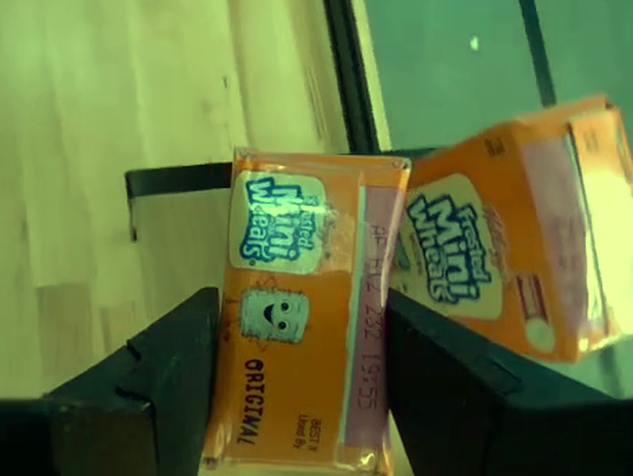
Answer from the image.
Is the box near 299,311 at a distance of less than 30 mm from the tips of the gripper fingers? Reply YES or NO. YES.
